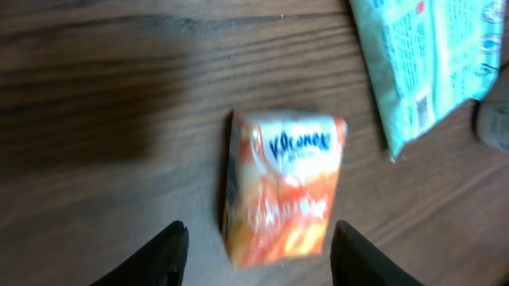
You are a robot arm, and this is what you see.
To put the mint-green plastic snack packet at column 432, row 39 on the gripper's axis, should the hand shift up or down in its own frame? You'd move up.
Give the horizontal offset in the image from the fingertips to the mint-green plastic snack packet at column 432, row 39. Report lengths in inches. My estimate is 3.5 in to the right.
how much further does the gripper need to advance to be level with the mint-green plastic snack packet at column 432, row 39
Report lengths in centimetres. Estimated 6.6 cm.
